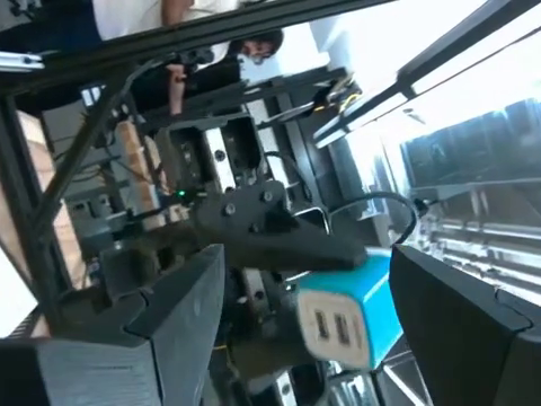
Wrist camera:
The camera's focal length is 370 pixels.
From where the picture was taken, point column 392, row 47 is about 2.753 m away.
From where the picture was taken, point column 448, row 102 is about 2.433 m away.
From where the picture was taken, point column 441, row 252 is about 3.233 m away.
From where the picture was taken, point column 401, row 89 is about 2.375 m away.
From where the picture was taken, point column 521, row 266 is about 2.324 m away.
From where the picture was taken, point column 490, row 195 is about 2.424 m away.
